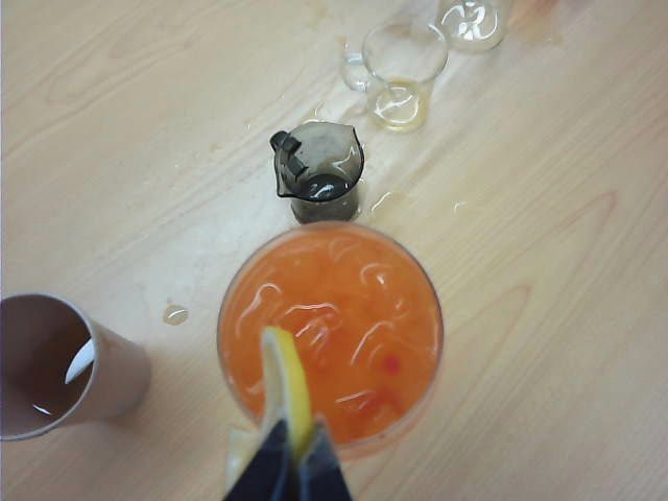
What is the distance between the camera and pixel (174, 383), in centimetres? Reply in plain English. In camera coordinates, pixel (174, 383) has a depth of 32.4 cm.
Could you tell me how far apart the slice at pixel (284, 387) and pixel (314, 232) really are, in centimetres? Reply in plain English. A straight line from the slice at pixel (284, 387) to pixel (314, 232) would be 5.6 cm long.
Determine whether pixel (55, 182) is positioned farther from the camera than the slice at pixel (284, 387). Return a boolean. True
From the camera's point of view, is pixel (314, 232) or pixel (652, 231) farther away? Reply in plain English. Between pixel (652, 231) and pixel (314, 232), the object deeper in the scene is pixel (652, 231).
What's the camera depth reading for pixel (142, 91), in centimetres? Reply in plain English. The distance from the camera to pixel (142, 91) is 40.4 cm.
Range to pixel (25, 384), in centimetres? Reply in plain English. Pixel (25, 384) sits 28.1 cm from the camera.
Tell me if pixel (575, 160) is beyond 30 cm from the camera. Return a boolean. True
